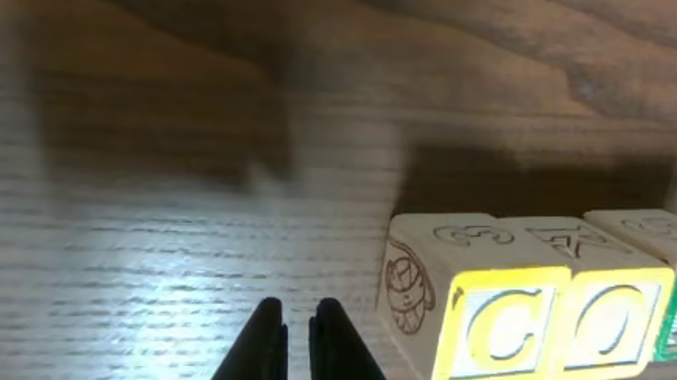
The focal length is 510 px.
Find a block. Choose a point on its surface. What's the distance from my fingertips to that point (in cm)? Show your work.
Where the fingertips would meet: pixel (289, 327), depth ≈ 9.5 cm
Block: pixel (613, 296), depth ≈ 11.3 cm
Ahead = object depth - fingertip depth = 11.3 - 9.5 = 1.8 cm
Right of the fingertips ≈ 7.3 cm
Down from the fingertips ≈ 0.0 cm
Total distance = √(ahead² + right² + down²) = √(1.8² + 7.3² + 0.0²) = 7.5 cm
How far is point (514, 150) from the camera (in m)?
0.13
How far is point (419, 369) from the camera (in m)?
0.11
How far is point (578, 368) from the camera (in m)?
0.12
